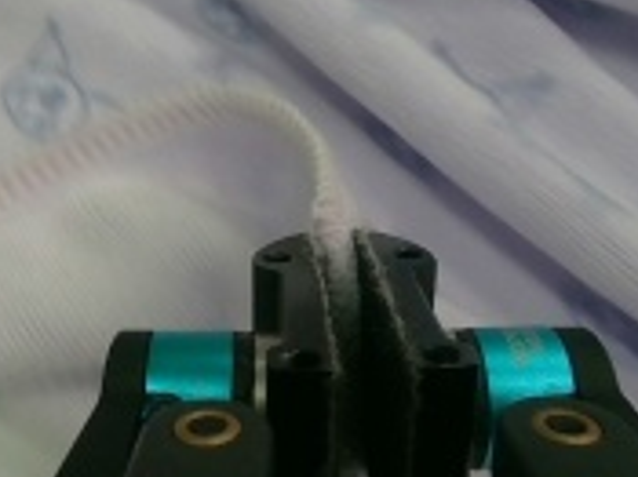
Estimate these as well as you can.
- Compute the depth of the spot at pixel column 315, row 45 in camera coordinates. Answer in millimetres. Number only.
= 162
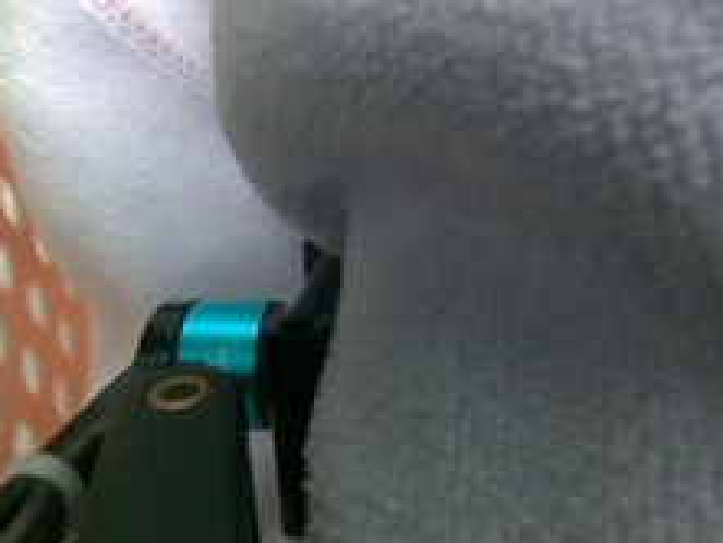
- Compute the depth of the spot at pixel column 580, row 384 in camera coordinates. Answer in millimetres. Number only.
= 60
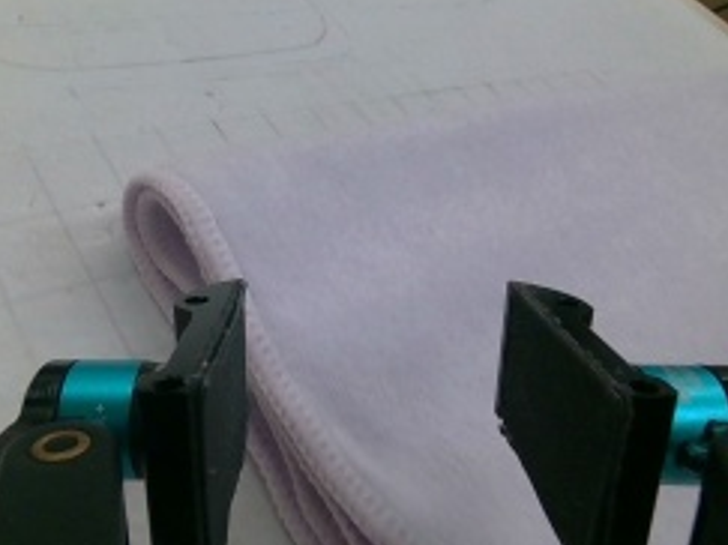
- Compute the depth of the spot at pixel column 31, row 202 in camera coordinates. Answer in millimetres. Number only.
= 158
